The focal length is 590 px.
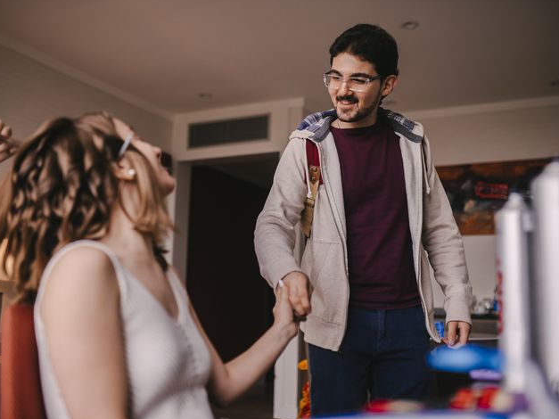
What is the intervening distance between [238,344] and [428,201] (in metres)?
5.56

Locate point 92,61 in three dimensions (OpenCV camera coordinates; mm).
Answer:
(-1416, -1123, 4449)

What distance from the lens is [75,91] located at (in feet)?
15.4

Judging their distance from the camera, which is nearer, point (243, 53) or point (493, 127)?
point (243, 53)

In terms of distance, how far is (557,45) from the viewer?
402cm

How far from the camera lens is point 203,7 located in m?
3.59

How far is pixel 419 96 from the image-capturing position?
16.3 feet

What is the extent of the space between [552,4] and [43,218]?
3.45 m

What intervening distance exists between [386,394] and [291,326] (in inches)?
23.0

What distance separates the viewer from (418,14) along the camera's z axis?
3.61 m

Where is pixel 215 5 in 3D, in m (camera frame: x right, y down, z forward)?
(-0.39, -1.23, 3.56)

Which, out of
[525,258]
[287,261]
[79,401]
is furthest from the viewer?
[287,261]

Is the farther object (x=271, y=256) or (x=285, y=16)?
(x=285, y=16)

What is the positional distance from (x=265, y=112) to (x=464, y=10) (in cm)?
216

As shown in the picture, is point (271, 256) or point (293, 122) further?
point (293, 122)

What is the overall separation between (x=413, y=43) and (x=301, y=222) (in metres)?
2.67

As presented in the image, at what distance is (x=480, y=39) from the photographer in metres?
3.92

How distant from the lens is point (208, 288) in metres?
6.38

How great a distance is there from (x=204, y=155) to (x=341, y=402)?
4.19 meters

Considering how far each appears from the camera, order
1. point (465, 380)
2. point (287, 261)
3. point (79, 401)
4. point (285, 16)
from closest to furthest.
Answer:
1. point (79, 401)
2. point (287, 261)
3. point (465, 380)
4. point (285, 16)

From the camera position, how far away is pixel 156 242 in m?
1.04

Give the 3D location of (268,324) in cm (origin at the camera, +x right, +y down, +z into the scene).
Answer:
(-14, 154, 786)

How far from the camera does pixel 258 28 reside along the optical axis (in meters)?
3.83
